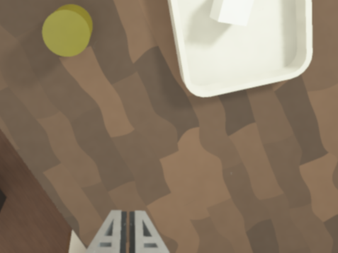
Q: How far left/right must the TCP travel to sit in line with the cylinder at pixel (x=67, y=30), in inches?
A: 2.4 in left to line up with the cylinder at pixel (x=67, y=30).
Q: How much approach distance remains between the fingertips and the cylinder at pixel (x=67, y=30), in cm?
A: Roughly 21.9 cm ahead of the tips.
